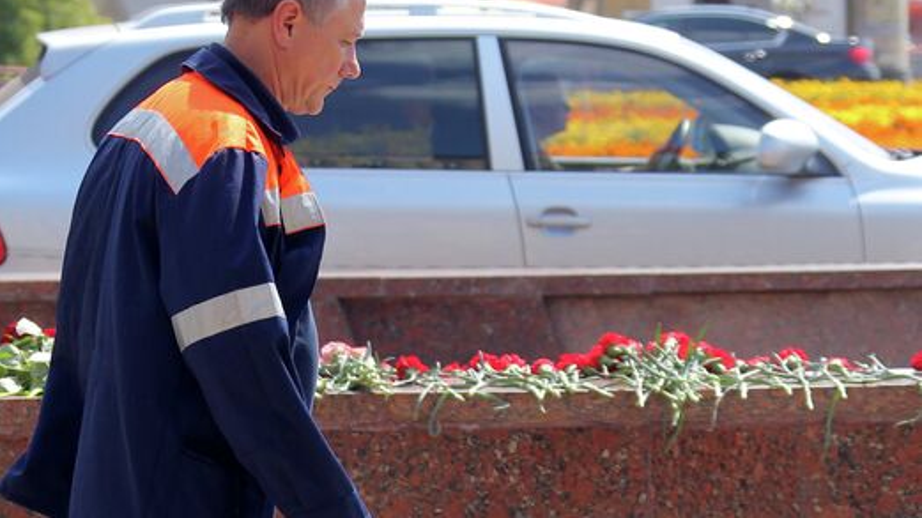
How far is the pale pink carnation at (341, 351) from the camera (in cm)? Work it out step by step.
Edges: (319, 355), (367, 347)
Actual span ≈ 11.8 cm
Span in pixels = √((367 − 319)² + (355 − 347)²) = 49 px
Focal length ≈ 3810 px
Depth = focal length × actual span ÷ span in pixels = 3810 × 11.8 ÷ 49 = 917.5 cm
